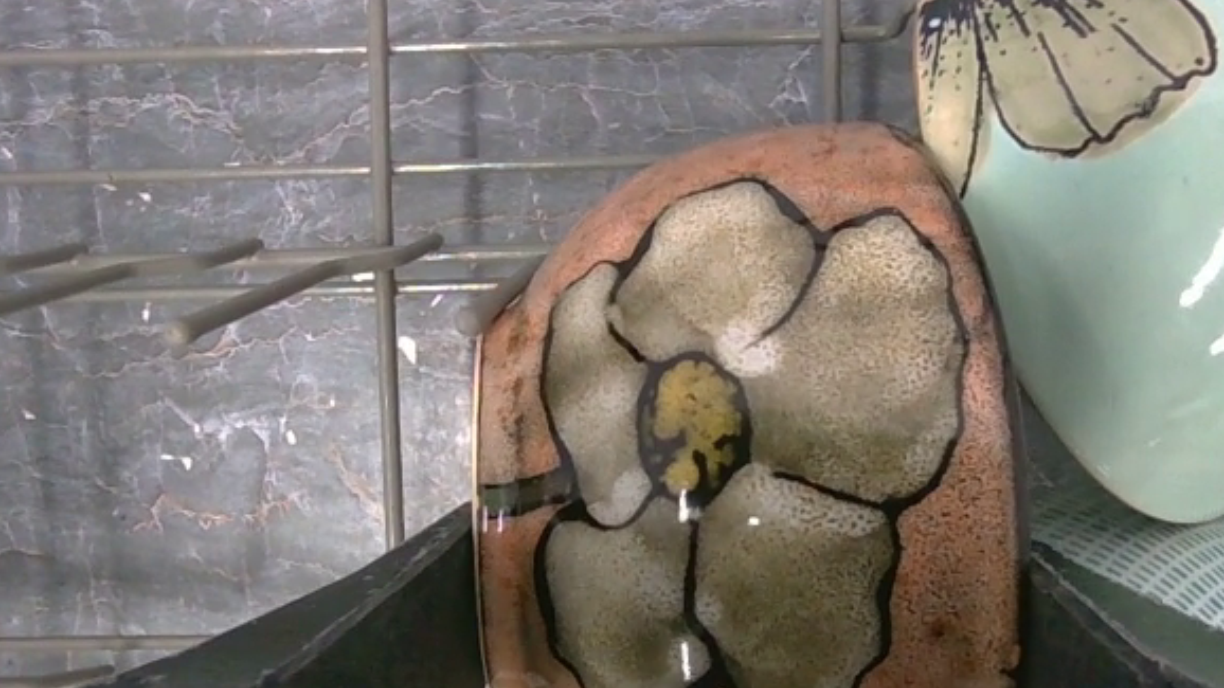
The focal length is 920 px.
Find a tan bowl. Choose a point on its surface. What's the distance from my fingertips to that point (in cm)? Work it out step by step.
Where the fingertips would meet: pixel (724, 519), depth ≈ 15.0 cm
Tan bowl: pixel (748, 487), depth ≈ 10.7 cm
Forward = object depth - fingertip depth = 10.7 - 15.0 = -4.3 cm
Right of the fingertips ≈ 0.3 cm
Down from the fingertips ≈ -0.8 cm
Total distance = √(forward² + right² + down²) = √((-4.3)² + 0.3² + (-0.8)²) = 4.4 cm
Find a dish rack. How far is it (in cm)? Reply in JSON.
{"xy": [187, 238], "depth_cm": 25.4}
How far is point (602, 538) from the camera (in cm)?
11.2
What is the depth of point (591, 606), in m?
0.113
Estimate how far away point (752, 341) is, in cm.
10.8
